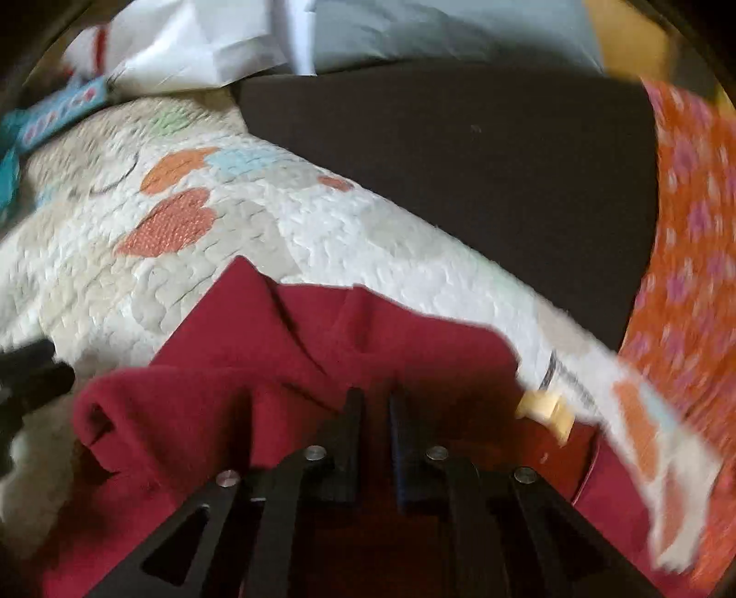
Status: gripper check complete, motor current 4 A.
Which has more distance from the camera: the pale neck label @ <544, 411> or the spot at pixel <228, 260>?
the spot at pixel <228, 260>
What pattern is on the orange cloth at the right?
pink or purple floral-like spots
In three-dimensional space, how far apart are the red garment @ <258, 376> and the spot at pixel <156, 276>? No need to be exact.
12 cm
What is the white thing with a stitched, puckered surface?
a quilted bed cover
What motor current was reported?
4 A
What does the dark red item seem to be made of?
soft fabric
